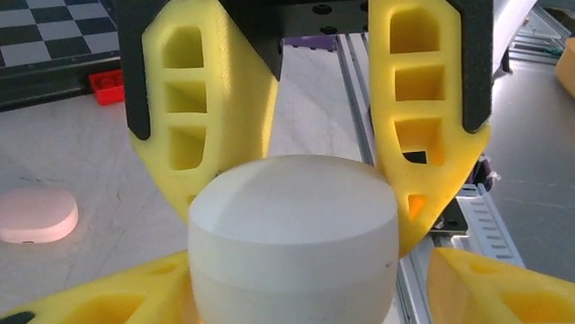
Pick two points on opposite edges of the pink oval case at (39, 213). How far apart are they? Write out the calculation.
True size ≈ 4.4 cm
Opposite edges: (39, 187), (39, 243)
Size in the image = 243 − 187 = 56 px
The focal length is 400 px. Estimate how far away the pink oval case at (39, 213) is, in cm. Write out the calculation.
Distance = focal length × true size / size in the image = 400 × 4.4 / 56 = 31.4 cm
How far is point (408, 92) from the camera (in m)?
0.09
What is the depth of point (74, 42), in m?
0.45
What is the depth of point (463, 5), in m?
0.08
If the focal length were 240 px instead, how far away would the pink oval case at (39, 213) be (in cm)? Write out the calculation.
Distance = focal length × true size / size in the image = 240 × 4.4 / 56 = 18.9 cm
